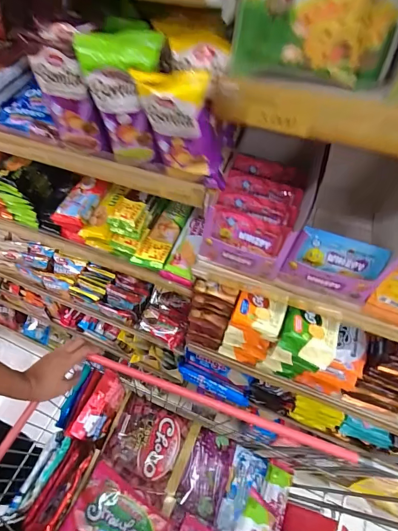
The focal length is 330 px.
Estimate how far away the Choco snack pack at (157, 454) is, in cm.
67.9
